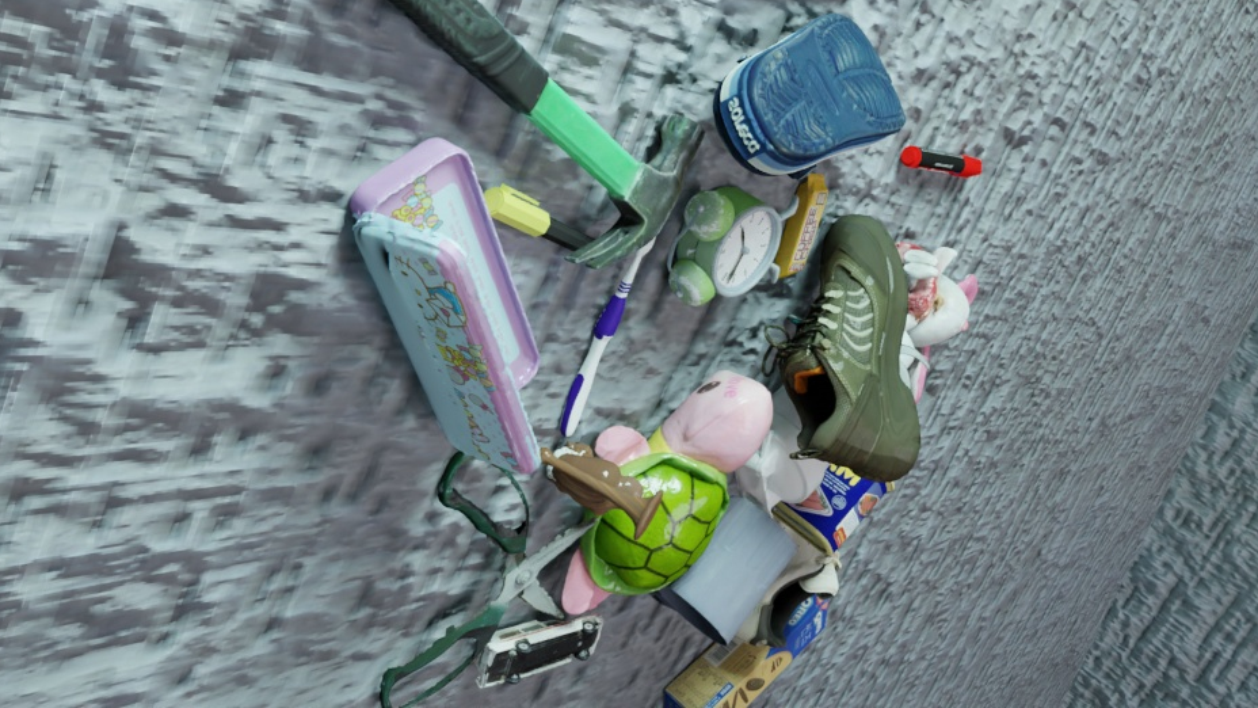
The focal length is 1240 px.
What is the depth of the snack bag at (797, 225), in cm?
107.5
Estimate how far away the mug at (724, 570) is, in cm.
112.5
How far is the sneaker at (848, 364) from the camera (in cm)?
106.4
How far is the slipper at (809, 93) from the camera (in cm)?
93.1
